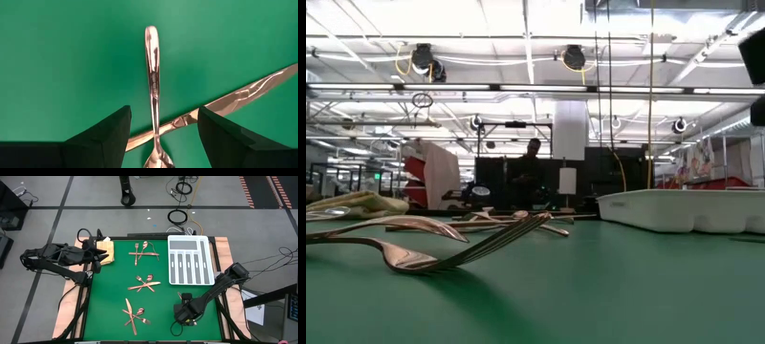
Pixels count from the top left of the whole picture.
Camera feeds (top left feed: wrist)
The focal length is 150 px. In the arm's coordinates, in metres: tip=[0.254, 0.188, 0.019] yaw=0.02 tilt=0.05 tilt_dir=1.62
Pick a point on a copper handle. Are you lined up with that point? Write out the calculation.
Copper handle: at (152, 70)
Spot straight below the gripper: (161, 97)
Offset right in the image ≈ -0.009 m
Offset up in the image ≈ 0.024 m
Image right, in the arm's axes = (cos(yaw), sin(yaw)) = (cos(0.02), sin(0.02)) = (1.000, 0.020)
Image up, in the arm's axes = (-sin(yaw), cos(yaw)) = (-0.020, 1.000)
Move = offset right · image right + offset up · image up = -0.009 · (1.000, 0.020) + 0.024 · (-0.020, 1.000) = (-0.009, 0.024) m
Goal = tip + move = (0.254, 0.188) + (-0.009, 0.024) = (0.245, 0.212) m
Distance to move = √((-0.009)² + 0.024²) = 0.026 m
Lined up (within 0.02 m)? 0.026 ≥ 0.02, so no
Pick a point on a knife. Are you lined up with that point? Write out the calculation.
Knife: at (242, 95)
Spot straight below the gripper: (161, 97)
Offset right in the image ≈ 0.073 m
Offset up in the image ≈ 0.001 m
Image right, in the arm's axes = (cos(yaw), sin(yaw)) = (cos(0.02), sin(0.02)) = (1.000, 0.020)
Image up, in the arm's axes = (-sin(yaw), cos(yaw)) = (-0.020, 1.000)
Move = offset right · image right + offset up · image up = 0.073 · (1.000, 0.020) + 0.001 · (-0.020, 1.000) = (0.073, 0.002) m
Goal = tip + move = (0.254, 0.188) + (0.073, 0.002) = (0.327, 0.190) m
Distance to move = √(0.073² + 0.002²) = 0.073 m
Lined up (within 0.02 m)? 0.073 ≥ 0.02, so no
